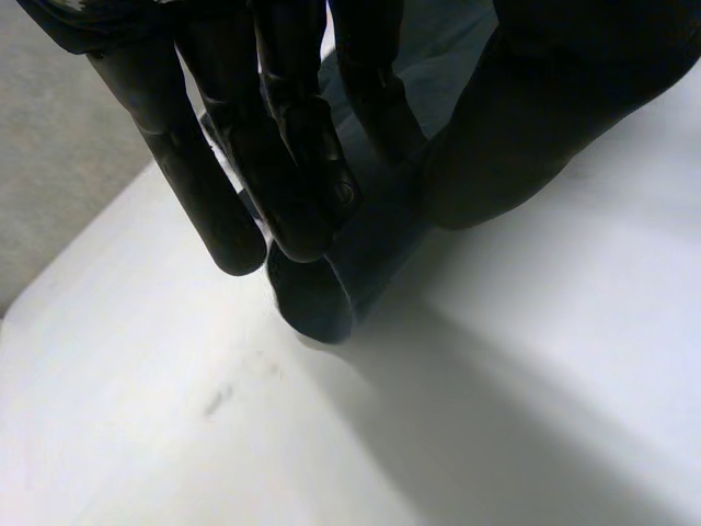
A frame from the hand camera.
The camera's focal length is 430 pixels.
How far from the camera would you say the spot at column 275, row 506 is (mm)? The depth is 229 mm.
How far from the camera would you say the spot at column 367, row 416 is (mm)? The depth is 233 mm.
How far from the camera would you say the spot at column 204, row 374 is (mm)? The depth is 325 mm.
